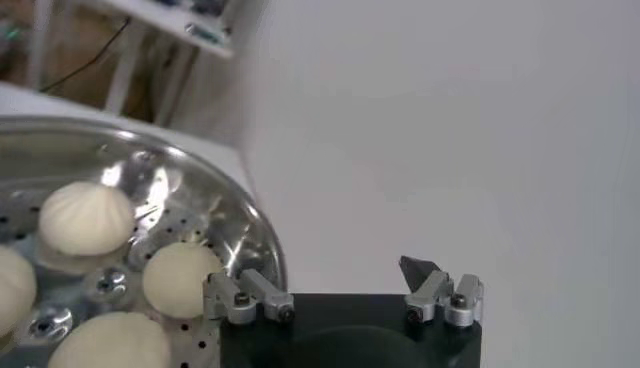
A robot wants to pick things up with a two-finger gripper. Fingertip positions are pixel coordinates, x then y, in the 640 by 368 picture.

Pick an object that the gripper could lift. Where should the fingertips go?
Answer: [[28, 216], [140, 231]]

